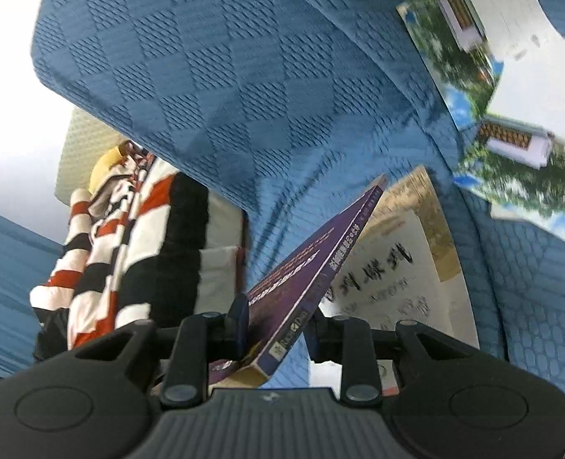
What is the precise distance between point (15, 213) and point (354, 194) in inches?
133.28

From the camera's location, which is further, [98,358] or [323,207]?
[323,207]

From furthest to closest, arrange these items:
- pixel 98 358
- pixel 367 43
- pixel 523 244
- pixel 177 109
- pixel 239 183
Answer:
pixel 239 183
pixel 177 109
pixel 367 43
pixel 523 244
pixel 98 358

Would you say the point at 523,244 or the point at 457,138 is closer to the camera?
the point at 523,244

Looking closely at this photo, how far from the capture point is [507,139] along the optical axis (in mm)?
229

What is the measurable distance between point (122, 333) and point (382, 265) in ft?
0.842

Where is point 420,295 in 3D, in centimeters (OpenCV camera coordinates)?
(12.1, 5.7, 25.1)

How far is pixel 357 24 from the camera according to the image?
24.9 centimetres

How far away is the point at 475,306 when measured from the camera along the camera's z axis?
21.2 cm

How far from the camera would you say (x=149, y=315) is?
0.412 metres

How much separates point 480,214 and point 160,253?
17.66 inches

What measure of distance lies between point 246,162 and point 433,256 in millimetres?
324

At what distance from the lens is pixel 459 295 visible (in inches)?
8.81

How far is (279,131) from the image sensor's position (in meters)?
0.428

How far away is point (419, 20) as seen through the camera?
244 mm

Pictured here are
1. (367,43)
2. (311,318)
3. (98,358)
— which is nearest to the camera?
(98,358)

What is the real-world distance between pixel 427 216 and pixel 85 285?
2.401 feet

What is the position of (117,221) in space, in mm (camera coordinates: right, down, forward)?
(-467, -25, 795)

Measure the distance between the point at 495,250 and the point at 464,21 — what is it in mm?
238

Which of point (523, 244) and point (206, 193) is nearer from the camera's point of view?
point (523, 244)

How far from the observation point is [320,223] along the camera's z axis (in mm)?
416

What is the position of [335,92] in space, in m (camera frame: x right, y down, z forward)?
(0.066, -0.170, 0.357)

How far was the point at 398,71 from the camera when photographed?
0.934 ft
